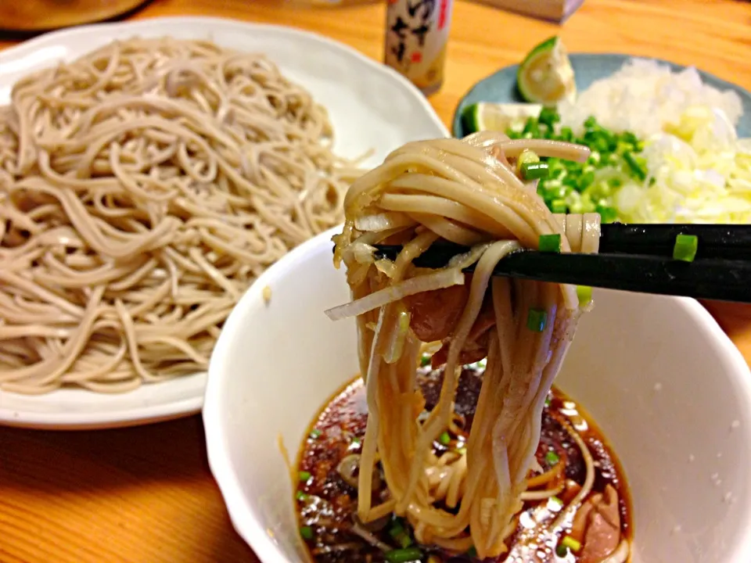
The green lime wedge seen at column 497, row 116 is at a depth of 16 inches.
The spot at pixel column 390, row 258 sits 8 inches from the camera.
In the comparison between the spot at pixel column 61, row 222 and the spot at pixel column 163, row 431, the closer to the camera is the spot at pixel column 163, row 431.
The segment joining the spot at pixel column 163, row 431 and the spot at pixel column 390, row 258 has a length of 5 inches.
